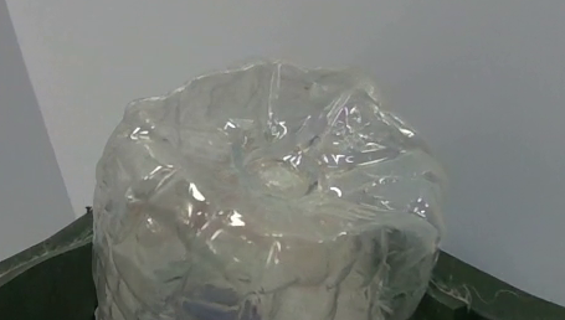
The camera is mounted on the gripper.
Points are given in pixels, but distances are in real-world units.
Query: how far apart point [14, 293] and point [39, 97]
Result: Approximately 21.7 inches
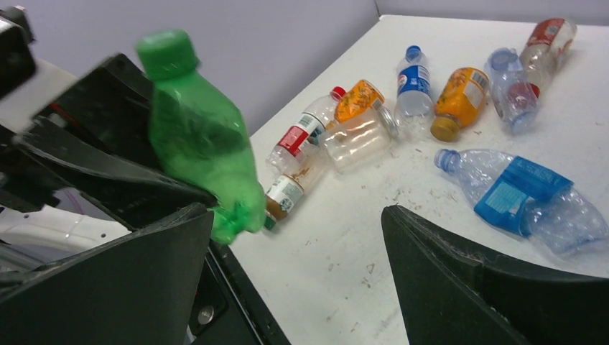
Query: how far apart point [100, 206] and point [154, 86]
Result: Approximately 4.0 inches
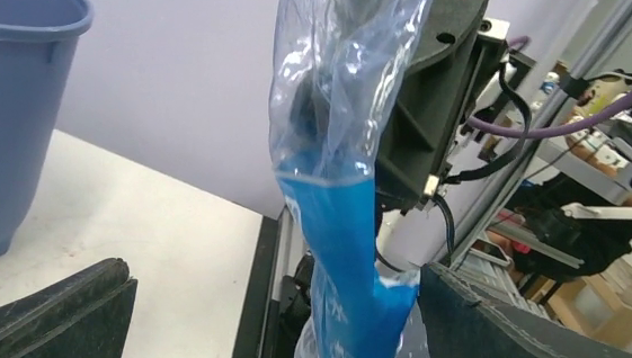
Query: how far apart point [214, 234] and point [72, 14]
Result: Approximately 14.1 inches
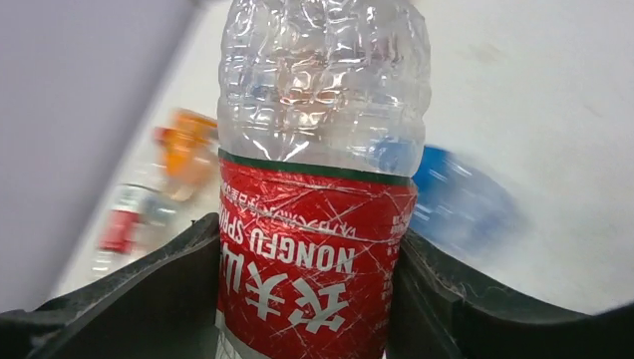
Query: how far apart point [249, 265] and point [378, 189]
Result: Approximately 1.3 inches
